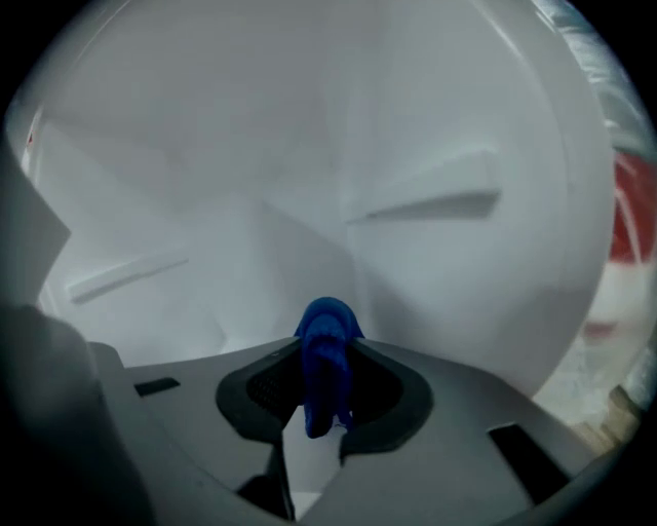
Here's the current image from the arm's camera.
Operator: Determine whether the bunched blue cloth seen at <326, 334> is located at a distance greater than 200 mm from the camera. Yes or no?
Robot: No.
Operator: Tell me if the spot at pixel <202, 333> is beyond 300 mm from the camera. Yes or no?
Robot: No.
Operator: Which is nearer to us in this shot, the spot at pixel <248, 323> or the spot at pixel <326, 325>? Reply in plain English.
Robot: That's the spot at pixel <326, 325>.
Operator: What is the distance between the camera and the spot at pixel <279, 154>? Use mm. Reply in plain English.
Robot: 132 mm, roughly.
Operator: Depth of the spot at pixel <320, 294> from the viewer? Use mm. Reply in plain English.
Robot: Somewhere near 165 mm.
Operator: i need the depth for the spot at pixel <316, 295>
Use mm. Reply in plain English.
Robot: Around 165 mm.
